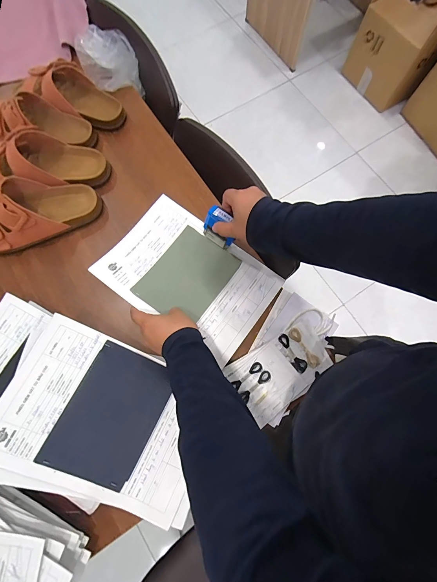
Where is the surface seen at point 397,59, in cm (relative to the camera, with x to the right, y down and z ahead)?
(84.9, -109.6, 131.7)

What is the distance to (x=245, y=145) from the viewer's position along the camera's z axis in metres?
1.477

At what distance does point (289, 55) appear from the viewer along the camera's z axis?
1.504 meters

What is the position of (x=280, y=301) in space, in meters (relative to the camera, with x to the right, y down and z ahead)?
(0.110, 0.019, 0.497)

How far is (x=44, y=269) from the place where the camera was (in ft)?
1.713

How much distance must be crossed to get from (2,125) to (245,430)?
2.290 feet

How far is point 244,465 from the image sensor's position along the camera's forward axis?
0.238 meters

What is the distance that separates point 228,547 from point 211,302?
0.350 meters

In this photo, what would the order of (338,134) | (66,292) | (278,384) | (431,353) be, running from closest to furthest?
(431,353) → (278,384) → (66,292) → (338,134)

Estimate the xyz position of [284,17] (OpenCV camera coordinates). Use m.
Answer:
(0.326, -1.346, 1.370)

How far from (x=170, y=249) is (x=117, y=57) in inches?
16.55

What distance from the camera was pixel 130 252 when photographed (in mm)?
528

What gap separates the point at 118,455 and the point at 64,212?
44.2 cm

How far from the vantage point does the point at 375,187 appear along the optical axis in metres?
1.387

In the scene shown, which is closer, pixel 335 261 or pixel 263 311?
pixel 335 261

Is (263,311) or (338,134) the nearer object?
(263,311)

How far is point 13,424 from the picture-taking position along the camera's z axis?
1.265 ft

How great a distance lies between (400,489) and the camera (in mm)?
197

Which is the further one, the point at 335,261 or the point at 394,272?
the point at 335,261

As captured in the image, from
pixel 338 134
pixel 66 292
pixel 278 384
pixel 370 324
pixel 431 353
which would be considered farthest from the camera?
pixel 338 134

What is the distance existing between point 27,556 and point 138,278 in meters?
0.403

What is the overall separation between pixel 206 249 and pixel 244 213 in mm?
136

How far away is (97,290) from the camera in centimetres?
51.1
